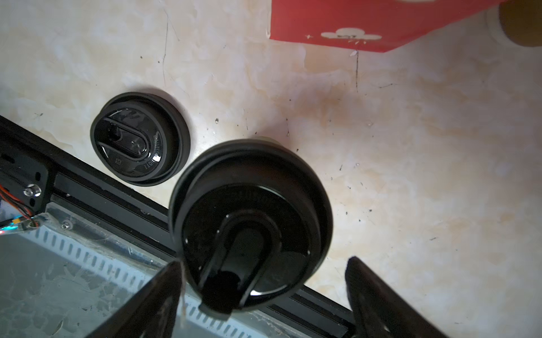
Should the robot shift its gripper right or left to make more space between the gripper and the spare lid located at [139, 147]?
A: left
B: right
B
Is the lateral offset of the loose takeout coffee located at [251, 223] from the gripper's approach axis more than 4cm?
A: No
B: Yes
A
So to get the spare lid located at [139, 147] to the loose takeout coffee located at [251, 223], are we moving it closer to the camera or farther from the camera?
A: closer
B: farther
A
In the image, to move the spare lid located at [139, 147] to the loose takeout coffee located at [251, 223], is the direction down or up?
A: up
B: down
B
